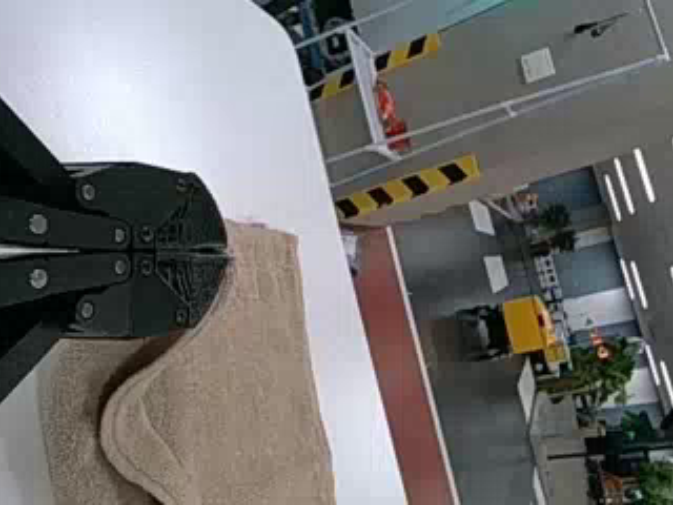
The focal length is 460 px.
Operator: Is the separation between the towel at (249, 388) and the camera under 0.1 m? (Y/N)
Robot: N
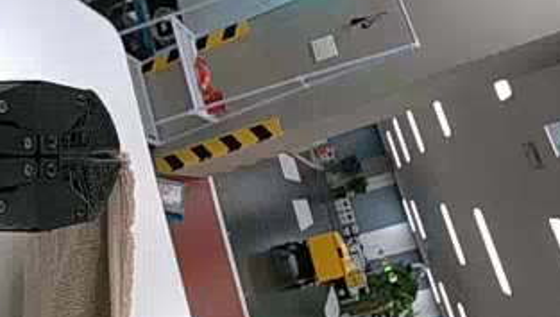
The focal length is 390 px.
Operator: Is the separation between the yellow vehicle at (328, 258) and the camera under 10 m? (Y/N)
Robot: Y
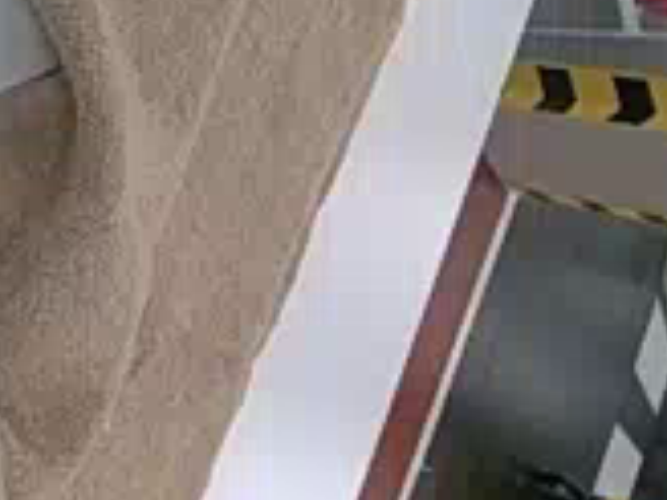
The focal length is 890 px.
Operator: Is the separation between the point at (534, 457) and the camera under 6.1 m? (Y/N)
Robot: Y
